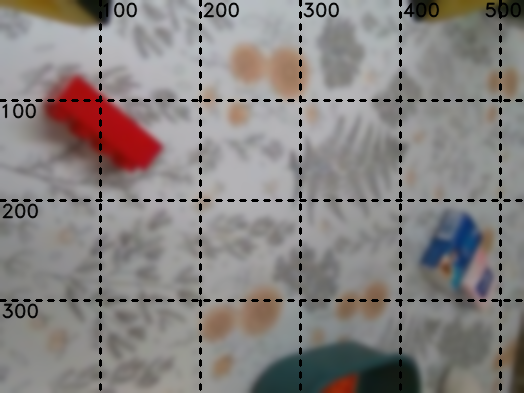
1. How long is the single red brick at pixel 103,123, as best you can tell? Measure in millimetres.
63
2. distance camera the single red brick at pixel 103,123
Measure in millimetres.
263
